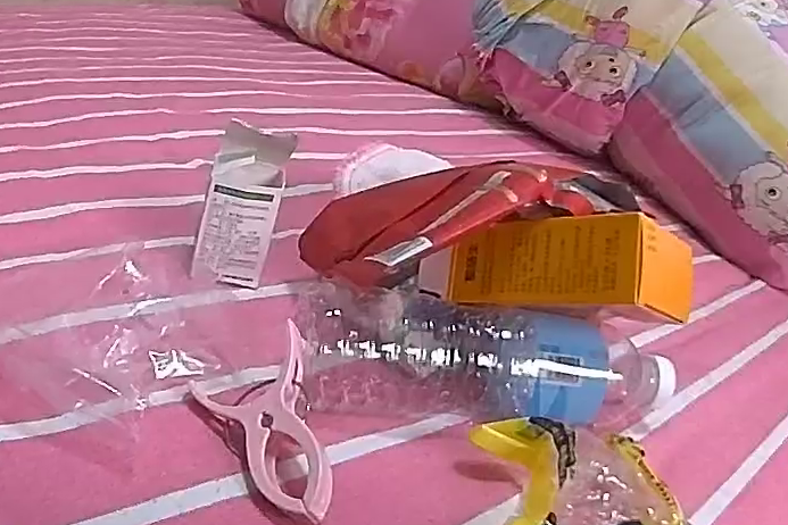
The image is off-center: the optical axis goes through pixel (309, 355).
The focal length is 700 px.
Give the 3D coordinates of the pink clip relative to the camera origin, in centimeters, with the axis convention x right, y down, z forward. (-1.4, 4.3, 29.1)
